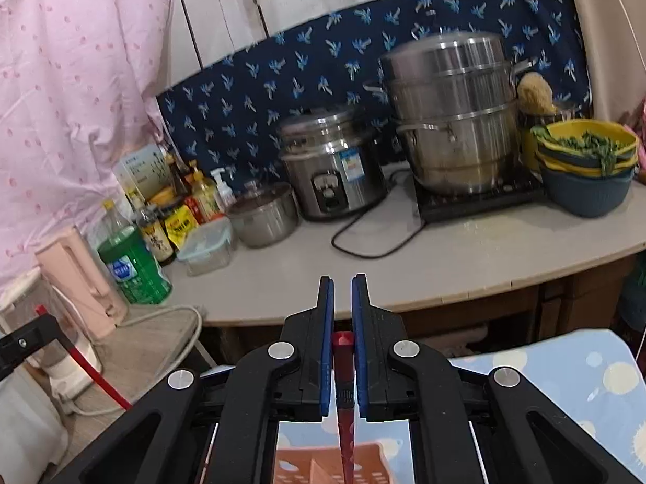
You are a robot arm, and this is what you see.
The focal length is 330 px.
from the camera's view, the blue bowl located at (587, 197) is, relative to the silver rice cooker located at (329, 152), on the right.
toward the silver rice cooker located at (329, 152), the camera-relative depth direction for the blue bowl located at (587, 197): farther
